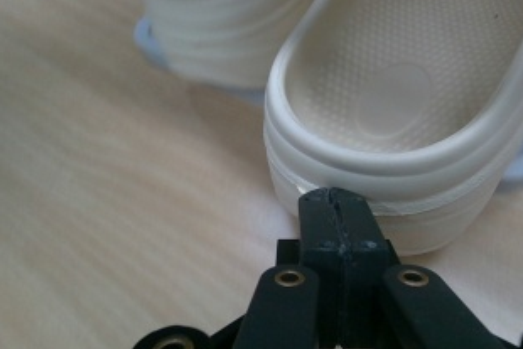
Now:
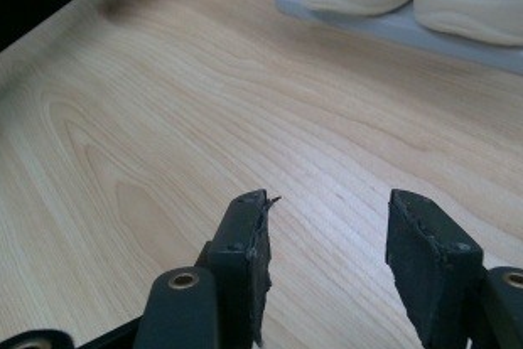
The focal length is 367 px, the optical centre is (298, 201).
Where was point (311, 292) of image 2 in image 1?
out of view
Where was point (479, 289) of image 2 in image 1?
on the gripper
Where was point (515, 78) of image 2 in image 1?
hidden
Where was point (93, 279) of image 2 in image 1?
out of view
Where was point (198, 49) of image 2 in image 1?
[37, 114]
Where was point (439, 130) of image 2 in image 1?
hidden
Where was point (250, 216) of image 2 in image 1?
on the gripper
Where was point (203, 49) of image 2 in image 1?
[44, 115]
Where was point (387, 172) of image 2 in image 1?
hidden
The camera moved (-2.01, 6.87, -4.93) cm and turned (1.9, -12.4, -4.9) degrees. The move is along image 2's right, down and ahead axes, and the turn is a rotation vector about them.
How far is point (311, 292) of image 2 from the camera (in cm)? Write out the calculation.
Same point in image 1: out of view, so can't triangulate
Depth by eye ≈ 16.8 cm
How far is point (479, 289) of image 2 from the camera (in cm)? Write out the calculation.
Same point in image 1: it moves with the camera, so can't triangulate
Depth by eye ≈ 7.4 cm
